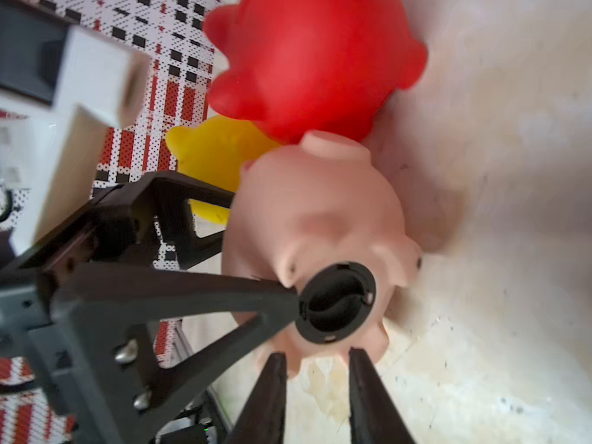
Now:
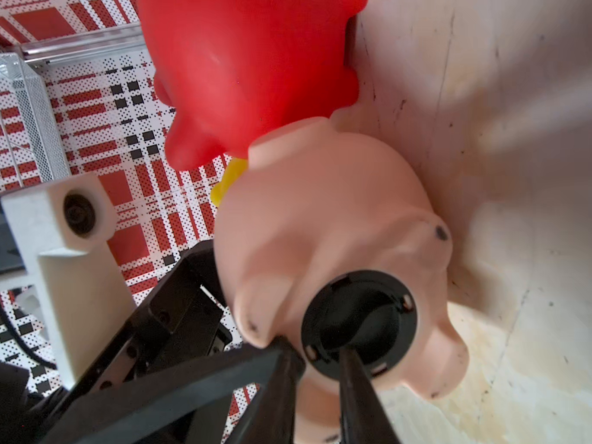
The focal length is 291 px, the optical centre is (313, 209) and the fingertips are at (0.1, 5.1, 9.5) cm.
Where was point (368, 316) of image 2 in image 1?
[343, 297]
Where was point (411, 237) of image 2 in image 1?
[399, 257]
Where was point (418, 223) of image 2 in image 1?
[410, 249]
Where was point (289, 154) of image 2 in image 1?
[338, 160]
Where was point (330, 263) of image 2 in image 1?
[346, 249]
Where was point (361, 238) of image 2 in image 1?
[372, 243]
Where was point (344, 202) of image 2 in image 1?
[371, 215]
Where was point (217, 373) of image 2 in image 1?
[241, 292]
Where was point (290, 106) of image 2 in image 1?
[331, 119]
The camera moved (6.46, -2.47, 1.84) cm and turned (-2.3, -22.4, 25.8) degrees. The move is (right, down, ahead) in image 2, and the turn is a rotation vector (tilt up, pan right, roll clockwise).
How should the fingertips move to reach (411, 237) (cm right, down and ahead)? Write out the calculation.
Same point in image 1: (399, 257)
Lens distortion: small
With the camera's turn undone = (399, 257) rotated by (2.3, 22.4, -25.8) degrees = (557, 174)
Parallax in x = 557 - 411 = 146 px
Pixels from centre = 557 - 313 = 244 px
Depth = (focal length * move right - pixels from centre * move ahead) / parallax = (291 * 6.46 - 244 * 1.84) / 146 = (1879.86 - 448.96) / 146 = 1430.9 / 146 = 9.8 cm
Right of the camera = (x - centre x) * depth / focal length = (411 - 313) * 9.8 / 291 = 3.3 cm
Down from the camera = (y - centre y) * depth / focal length = (237 - 209) * 9.8 / 291 = 0.9 cm
Offset = (right, down, depth) - fingertips = (3.3, 0.9, 9.8) - (0.1, 5.1, 9.5) = (3.2, -4.2, 0.3) cm
Would closing now pinch that exact spot? no
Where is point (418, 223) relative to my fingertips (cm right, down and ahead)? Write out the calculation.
Same point in image 1: (410, 249)
Lens distortion: small
With the camera's turn undone = (410, 249) rotated by (2.3, 22.4, -25.8) degrees = (568, 158)
Parallax in x = 568 - 418 = 150 px
Pixels from centre = 568 - 313 = 255 px
Depth = (focal length * move right - pixels from centre * move ahead) / parallax = (291 * 6.46 - 255 * 1.84) / 150 = (1879.86 - 469.2) / 150 = 1410.66 / 150 = 9.4 cm
Right of the camera = (x - centre x) * depth / focal length = (418 - 313) * 9.4 / 291 = 3.4 cm
Down from the camera = (y - centre y) * depth / focal length = (223 - 209) * 9.4 / 291 = 0.5 cm
Offset = (right, down, depth) - fingertips = (3.4, 0.5, 9.4) - (0.1, 5.1, 9.5) = (3.3, -4.6, -0.1) cm
Would closing now pinch that exact spot? no
